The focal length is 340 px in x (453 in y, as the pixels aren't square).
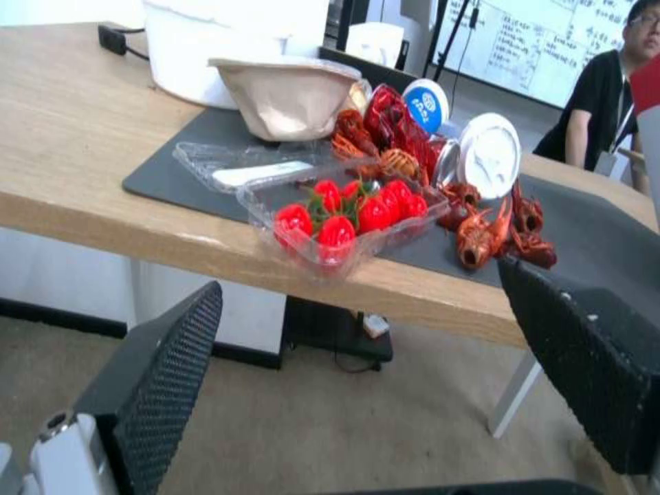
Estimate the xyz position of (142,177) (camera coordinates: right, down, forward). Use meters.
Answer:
(-0.161, -0.049, 0.283)

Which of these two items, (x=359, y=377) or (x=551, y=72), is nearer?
(x=359, y=377)

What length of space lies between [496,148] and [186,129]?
1.251ft

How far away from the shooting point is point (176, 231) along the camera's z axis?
0.803 feet

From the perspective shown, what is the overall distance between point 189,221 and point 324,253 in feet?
0.383

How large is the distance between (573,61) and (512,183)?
105.32 inches

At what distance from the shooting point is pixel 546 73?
2417mm

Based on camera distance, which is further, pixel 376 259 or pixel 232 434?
pixel 232 434

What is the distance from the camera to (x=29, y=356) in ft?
3.169

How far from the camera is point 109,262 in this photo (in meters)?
0.989

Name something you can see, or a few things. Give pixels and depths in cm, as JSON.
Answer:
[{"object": "whiteboard writing", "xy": [530, 42], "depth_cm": 233.7}]

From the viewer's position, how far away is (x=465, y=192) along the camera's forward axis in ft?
1.220

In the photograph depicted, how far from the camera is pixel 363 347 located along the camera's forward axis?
1.232 m

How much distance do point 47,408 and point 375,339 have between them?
3.312 ft

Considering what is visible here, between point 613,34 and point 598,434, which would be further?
point 613,34

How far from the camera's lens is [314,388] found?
1137mm

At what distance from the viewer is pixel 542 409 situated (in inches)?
53.42

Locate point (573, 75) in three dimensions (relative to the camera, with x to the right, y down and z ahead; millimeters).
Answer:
(1789, -987, 2427)
